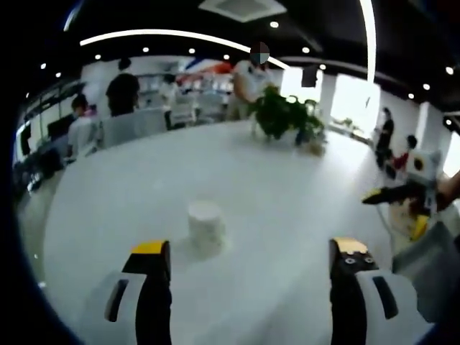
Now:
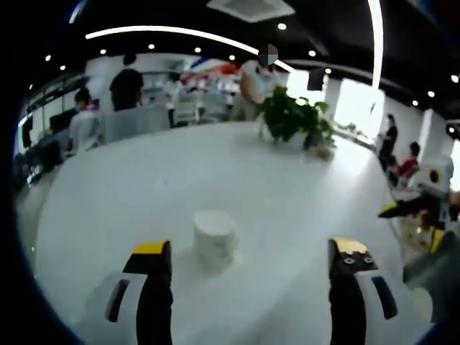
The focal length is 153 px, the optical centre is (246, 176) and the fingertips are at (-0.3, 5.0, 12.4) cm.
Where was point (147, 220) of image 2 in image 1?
[147, 217]
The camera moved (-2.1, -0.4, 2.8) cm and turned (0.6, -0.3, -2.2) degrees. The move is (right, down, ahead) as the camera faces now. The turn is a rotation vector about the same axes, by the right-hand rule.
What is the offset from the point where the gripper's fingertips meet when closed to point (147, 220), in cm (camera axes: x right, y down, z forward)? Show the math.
Match in image 1: (147, 217)
Lens distortion: too large to triangulate
Depth: about 23.7 cm
Right of the camera: about -18.5 cm
Down from the camera: about 8.2 cm
Offset = (right, down, depth) - fingertips = (-18.5, 8.2, 23.7) - (-0.3, 5.0, 12.4) = (-18.2, 3.2, 11.3) cm
Would closing now pinch that exact spot? no
